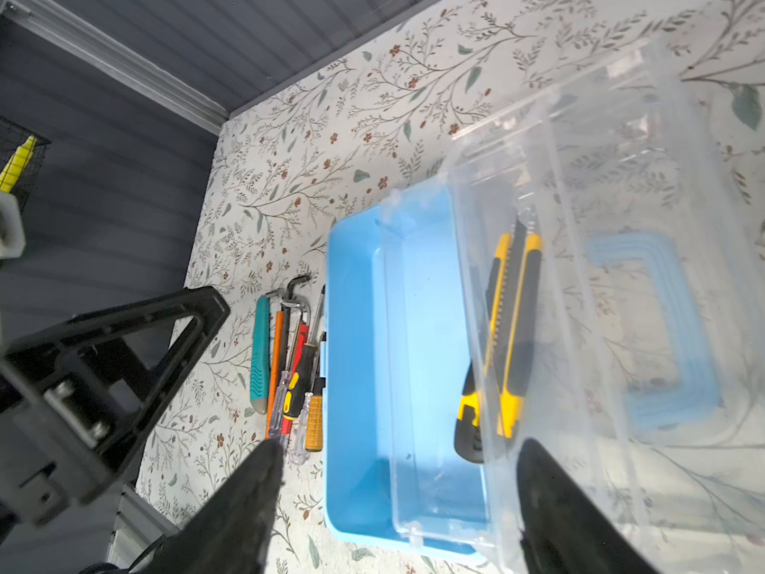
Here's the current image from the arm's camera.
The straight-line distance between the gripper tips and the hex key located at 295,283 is 44 cm.
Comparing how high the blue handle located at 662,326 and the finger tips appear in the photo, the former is higher.
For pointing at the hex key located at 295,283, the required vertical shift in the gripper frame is down.
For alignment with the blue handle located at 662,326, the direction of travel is right.
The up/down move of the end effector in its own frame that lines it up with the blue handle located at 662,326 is 7 cm down.
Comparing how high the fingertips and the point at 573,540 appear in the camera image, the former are higher.
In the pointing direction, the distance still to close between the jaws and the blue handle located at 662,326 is 14 cm.
